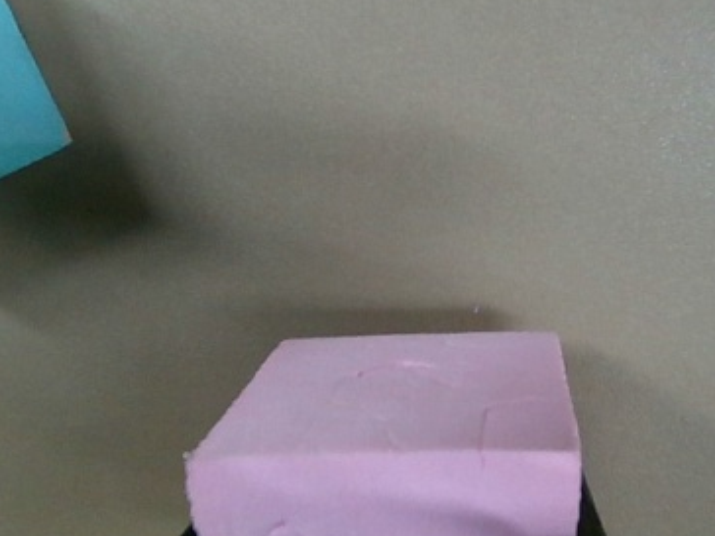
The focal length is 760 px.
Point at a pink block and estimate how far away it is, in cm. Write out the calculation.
Position in the image: (384, 487)
Endpoints: (191, 509), (578, 509)
Apparent size = 578 − 191 = 387 px
Physical size ≈ 6.0 cm
Depth = focal length × physical size / apparent size = 760 × 6.0 / 387 = 11.8 cm
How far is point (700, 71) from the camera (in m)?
0.187
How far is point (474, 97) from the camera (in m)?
0.192
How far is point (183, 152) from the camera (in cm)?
19.8
